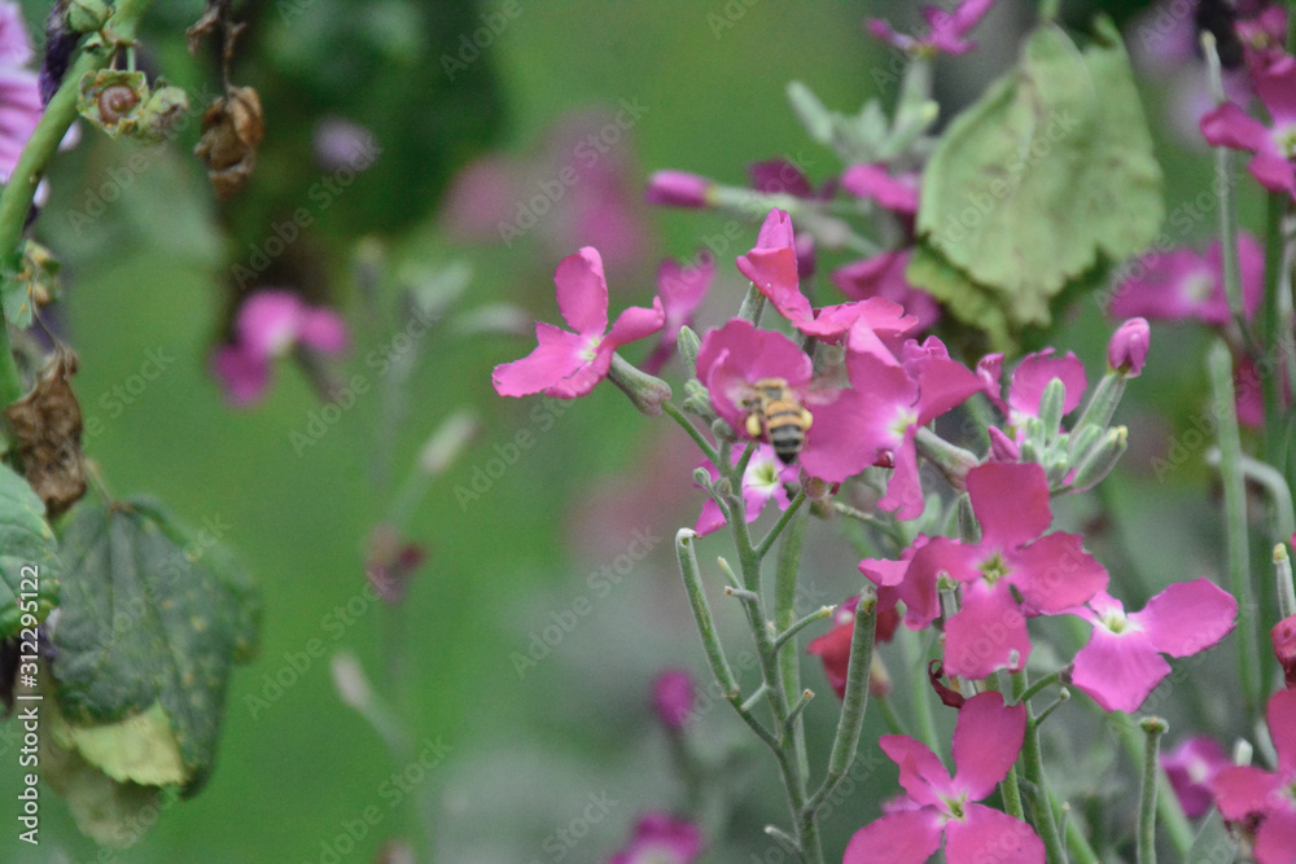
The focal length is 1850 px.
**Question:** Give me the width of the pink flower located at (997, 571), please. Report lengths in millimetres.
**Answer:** My estimate is 29 mm.

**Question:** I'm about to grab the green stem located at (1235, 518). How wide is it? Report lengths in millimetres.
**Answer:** About 4 mm, judging by the image.

